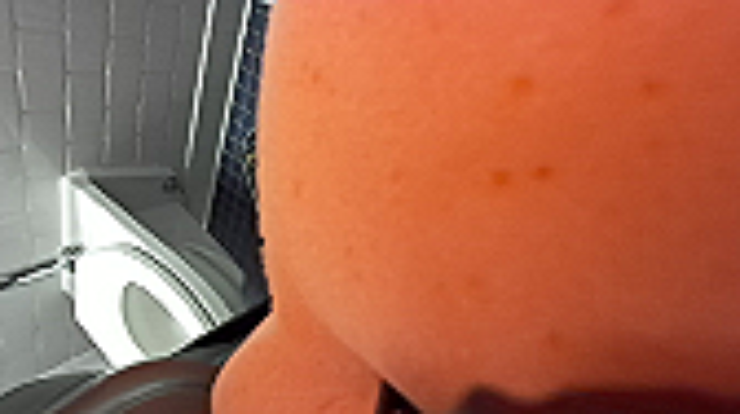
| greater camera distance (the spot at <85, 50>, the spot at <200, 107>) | The spot at <200, 107>. |
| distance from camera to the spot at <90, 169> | 102.0 centimeters. |
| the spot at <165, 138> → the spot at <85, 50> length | 30.4 centimeters. |
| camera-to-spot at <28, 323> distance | 111.9 centimeters. |
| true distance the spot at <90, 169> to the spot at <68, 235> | 18.9 centimeters. |
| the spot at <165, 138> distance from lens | 116.3 centimeters. |
